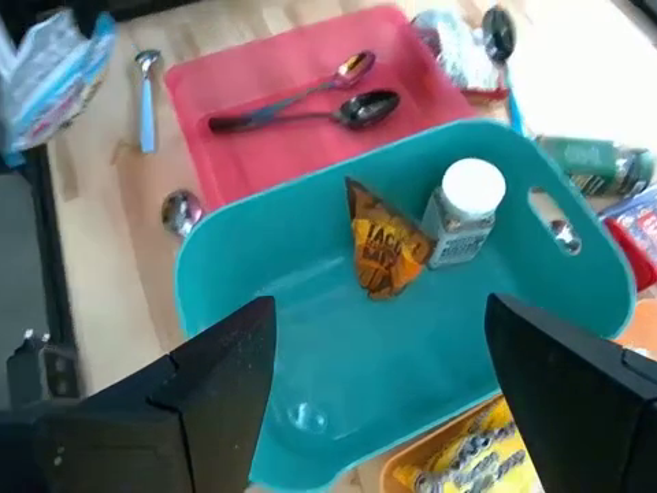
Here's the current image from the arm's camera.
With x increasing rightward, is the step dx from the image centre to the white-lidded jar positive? yes
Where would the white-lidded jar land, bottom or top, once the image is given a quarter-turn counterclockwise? top
